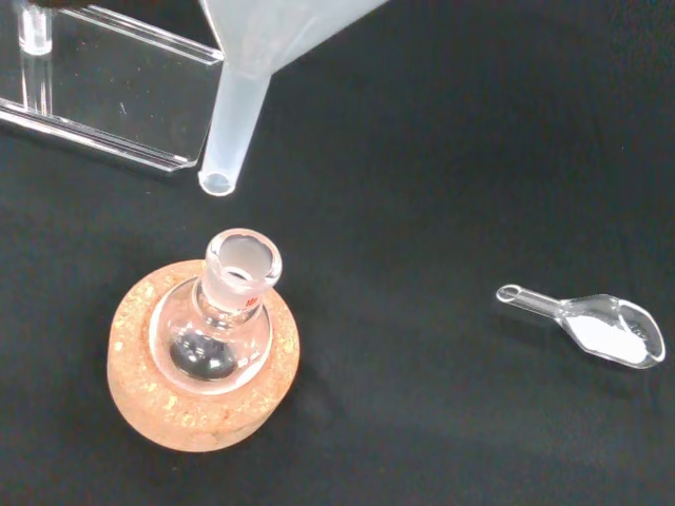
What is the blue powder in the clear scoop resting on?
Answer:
The powder is white, not blue
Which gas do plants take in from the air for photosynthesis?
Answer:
Carbon dioxide
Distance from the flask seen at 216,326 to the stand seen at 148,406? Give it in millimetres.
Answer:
~41 mm
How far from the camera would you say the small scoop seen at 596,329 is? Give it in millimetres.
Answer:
~379 mm
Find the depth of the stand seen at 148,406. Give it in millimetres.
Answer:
~249 mm
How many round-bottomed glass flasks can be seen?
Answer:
Just one
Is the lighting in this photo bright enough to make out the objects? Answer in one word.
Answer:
Yes
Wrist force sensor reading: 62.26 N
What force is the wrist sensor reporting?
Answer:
62.26 N
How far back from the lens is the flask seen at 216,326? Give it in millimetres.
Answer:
~245 mm
